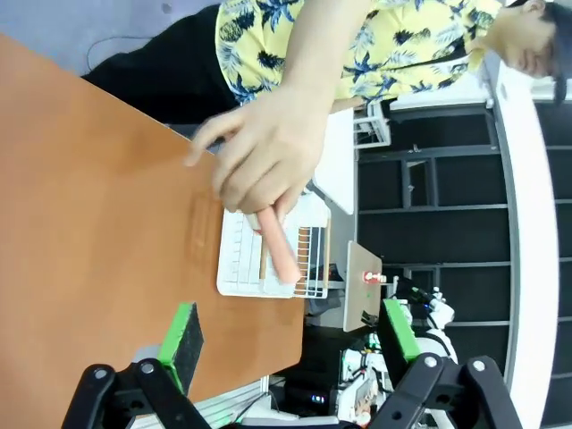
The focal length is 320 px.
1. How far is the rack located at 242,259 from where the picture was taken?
Roughly 85.7 cm from the viewpoint.
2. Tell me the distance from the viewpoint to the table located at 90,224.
I'd say 46.4 cm.
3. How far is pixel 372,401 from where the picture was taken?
Roughly 248.5 cm.
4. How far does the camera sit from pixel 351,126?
Pixel 351,126 sits about 182.9 cm away.
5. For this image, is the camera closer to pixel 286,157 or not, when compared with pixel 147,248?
yep
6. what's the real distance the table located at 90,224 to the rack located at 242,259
Approximately 45.4 cm.
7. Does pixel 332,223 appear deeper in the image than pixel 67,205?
yep
